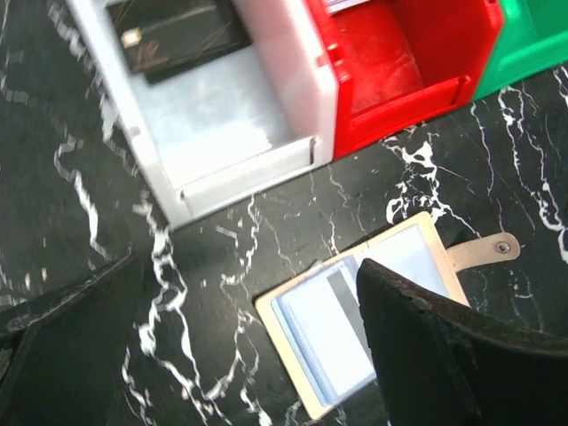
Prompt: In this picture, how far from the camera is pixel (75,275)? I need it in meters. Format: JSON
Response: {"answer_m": 0.26}

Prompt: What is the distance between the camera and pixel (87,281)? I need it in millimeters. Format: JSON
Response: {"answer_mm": 105}

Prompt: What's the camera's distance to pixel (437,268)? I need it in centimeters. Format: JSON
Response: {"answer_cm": 32}

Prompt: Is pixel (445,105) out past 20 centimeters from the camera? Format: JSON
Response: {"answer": true}

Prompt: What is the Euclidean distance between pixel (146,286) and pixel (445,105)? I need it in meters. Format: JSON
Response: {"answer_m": 0.26}

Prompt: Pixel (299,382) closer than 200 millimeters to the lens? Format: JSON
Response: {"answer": false}

